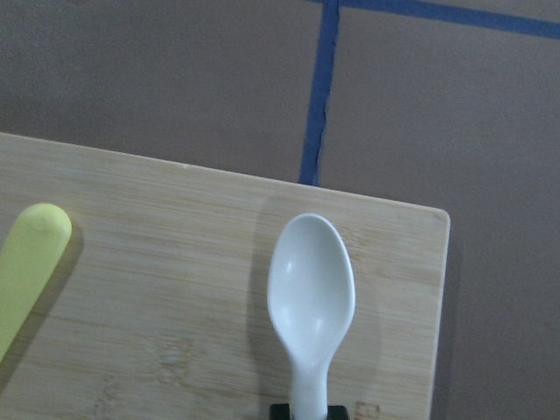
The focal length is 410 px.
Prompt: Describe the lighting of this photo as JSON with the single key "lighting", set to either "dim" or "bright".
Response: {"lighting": "dim"}

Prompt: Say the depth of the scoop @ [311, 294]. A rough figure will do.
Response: The scoop @ [311, 294] sits 16 cm from the camera.

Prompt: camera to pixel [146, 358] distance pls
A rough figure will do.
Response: The photo places pixel [146, 358] at a depth of 17 cm.

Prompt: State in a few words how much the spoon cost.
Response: Can't tell from the photo.

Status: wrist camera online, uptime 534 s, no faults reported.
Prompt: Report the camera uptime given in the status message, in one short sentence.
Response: The wrist camera's uptime is 534 s.

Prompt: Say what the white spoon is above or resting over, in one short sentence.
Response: The white spoon is over a light wooden board.

